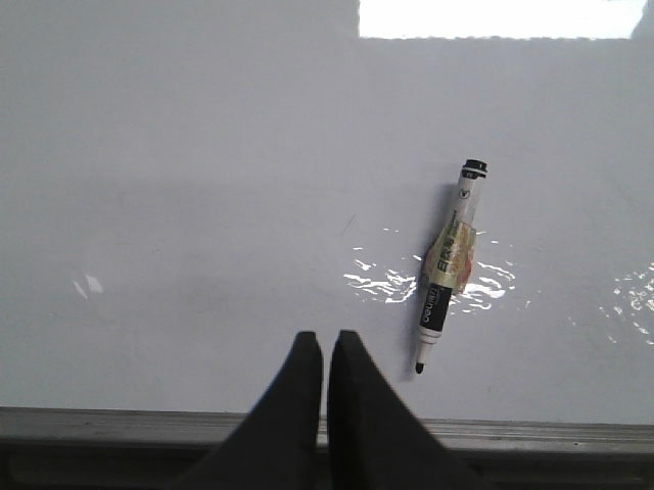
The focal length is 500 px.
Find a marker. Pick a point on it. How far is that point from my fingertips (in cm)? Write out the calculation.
Where the fingertips would meet: pixel (325, 367), depth ≈ 11.6 cm
Marker: pixel (448, 264), depth ≈ 30.6 cm
Forward = object depth - fingertip depth = 30.6 - 11.6 = 19.0 cm
Right of the fingertips ≈ 7.4 cm
Down from the fingertips ≈ -0.9 cm
Total distance = sqrt(forward^2 + right^2 + down^2) = sqrt(19.0^2 + 7.4^2 + (-0.9)^2) = 20.4 cm
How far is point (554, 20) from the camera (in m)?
0.339
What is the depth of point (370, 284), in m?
0.330
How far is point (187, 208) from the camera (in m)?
0.328
